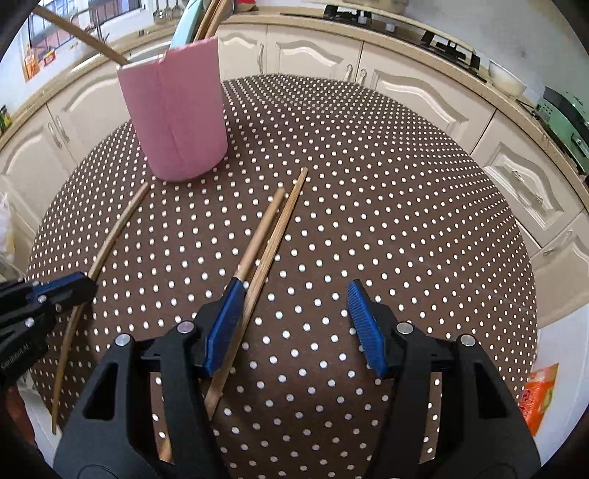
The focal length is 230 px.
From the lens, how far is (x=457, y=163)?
221 millimetres

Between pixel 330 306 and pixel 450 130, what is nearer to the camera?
pixel 330 306

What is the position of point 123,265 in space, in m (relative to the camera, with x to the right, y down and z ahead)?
(-0.123, 0.028, 0.124)

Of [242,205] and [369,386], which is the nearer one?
[369,386]

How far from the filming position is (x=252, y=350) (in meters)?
0.106

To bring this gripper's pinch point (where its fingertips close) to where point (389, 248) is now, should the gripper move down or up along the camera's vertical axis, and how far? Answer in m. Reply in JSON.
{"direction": "up", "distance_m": 0.021}

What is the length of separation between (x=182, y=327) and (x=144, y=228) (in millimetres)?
105

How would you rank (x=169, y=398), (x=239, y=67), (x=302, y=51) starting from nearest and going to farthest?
(x=169, y=398), (x=302, y=51), (x=239, y=67)

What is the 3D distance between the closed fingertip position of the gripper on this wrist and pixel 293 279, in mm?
6

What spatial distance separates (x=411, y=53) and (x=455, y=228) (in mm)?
520

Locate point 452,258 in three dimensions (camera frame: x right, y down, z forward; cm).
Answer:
(12.3, 2.5, 14.8)

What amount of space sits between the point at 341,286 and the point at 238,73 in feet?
3.529

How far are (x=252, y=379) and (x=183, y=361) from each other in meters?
0.057

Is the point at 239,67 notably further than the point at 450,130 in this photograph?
Yes

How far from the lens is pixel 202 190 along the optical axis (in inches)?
6.50

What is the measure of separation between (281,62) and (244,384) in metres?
0.904

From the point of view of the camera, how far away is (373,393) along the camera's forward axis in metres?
0.096

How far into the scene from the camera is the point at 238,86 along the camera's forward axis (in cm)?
28.0

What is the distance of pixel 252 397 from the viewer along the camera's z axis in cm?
9.1

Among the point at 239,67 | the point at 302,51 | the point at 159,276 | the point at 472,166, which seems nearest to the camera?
the point at 159,276

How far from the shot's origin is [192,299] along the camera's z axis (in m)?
0.120

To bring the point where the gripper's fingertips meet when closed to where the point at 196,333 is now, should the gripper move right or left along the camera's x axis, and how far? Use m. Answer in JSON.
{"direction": "left", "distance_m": 0.039}

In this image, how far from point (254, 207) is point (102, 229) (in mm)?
134

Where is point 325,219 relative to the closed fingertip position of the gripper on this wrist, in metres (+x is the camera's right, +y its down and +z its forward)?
(0.018, -0.042, 0.028)

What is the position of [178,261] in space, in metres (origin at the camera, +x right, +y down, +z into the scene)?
(-0.077, 0.023, 0.131)

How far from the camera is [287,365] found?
0.103 meters

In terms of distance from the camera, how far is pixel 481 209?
0.183m
